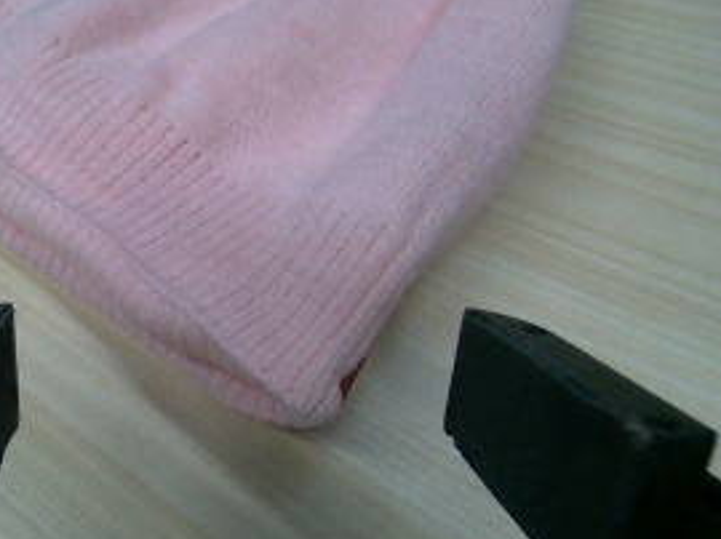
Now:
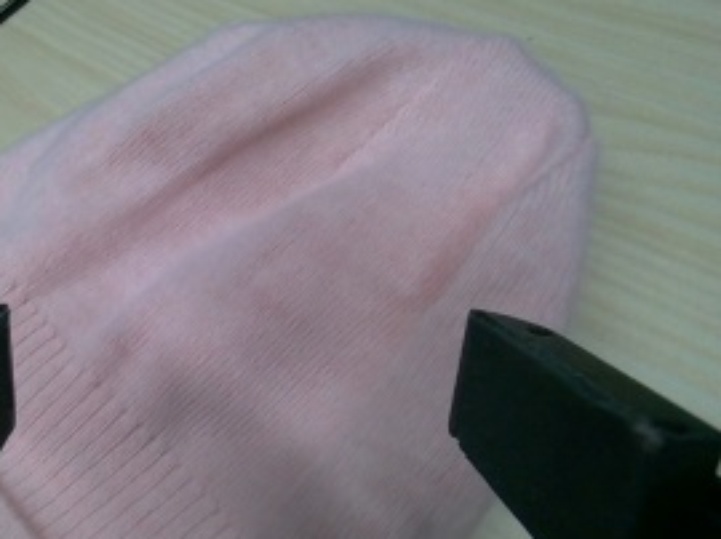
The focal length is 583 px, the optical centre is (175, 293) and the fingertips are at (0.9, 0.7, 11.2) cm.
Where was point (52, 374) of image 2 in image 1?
[100, 103]
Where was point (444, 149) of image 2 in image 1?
out of view
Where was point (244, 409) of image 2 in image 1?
[282, 128]
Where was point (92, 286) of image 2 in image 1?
[128, 49]
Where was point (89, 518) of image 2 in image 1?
[143, 219]
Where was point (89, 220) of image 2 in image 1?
out of view
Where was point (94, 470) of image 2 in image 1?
[144, 183]
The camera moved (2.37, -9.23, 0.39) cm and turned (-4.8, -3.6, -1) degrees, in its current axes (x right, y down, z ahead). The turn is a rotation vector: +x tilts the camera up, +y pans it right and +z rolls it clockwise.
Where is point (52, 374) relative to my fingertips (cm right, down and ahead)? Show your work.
Same point in image 1: (100, 103)
Lens distortion: small
Without the rotation = (100, 103) rotated by (4.8, 3.6, 1) degrees = (139, 48)
Parallax in y = 48 - 374 = -326 px
Pixels from centre = 48 - 293 = -245 px
Depth = (focal length · move down - pixels from centre · move ahead) / parallax = (583 · (-9.23) - (-245) · 0.39) / (-326) = (-5381.09 - (-95.55)) / (-326) = -5285.54 / (-326) = 16.2 cm
Right of the camera = (x - centre x) · depth / focal length = (52 - 175) · 16.2 / 583 = -3.4 cm
Down from the camera = (y - centre y) · depth / focal length = (374 - 293) · 16.2 / 583 = 2.3 cm
From the fingertips = (right, down, depth) - fingertips = (-3.4, 2.3, 16.2) - (0.9, 0.7, 11.2) = (-4.3, 1.6, 5.0) cm
If I closed now, would that point be between the fingertips? no
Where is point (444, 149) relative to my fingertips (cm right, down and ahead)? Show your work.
Same point in image 1: out of view, so can't triangulate
Estimated depth ≈ 16.7 cm
Right of the camera = (x - centre x) · depth / focal length = (444 - 175) · 16.7 / 583 = 7.7 cm
Down from the camera = (y - centre y) · depth / focal length = (149 - 293) · 16.7 / 583 = -4.1 cm
From the fingertips = (right, down, depth) - fingertips = (7.7, -4.1, 16.7) - (0.9, 0.7, 11.2) = (6.8, -4.8, 5.5) cm
If I closed now, would that point be between the fingertips? no
